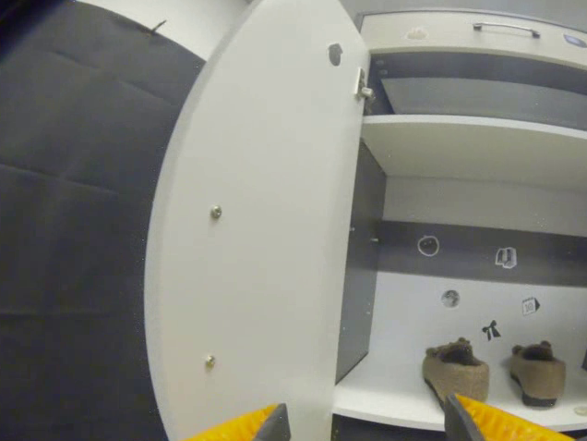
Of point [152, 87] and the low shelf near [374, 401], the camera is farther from point [152, 87].
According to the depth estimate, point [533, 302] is 41.5 cm from the camera.
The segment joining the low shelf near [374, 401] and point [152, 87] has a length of 119.0 cm.
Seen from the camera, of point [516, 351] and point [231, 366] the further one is point [516, 351].
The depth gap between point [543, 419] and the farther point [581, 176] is 15.0 cm.
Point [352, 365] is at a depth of 46.1 cm.
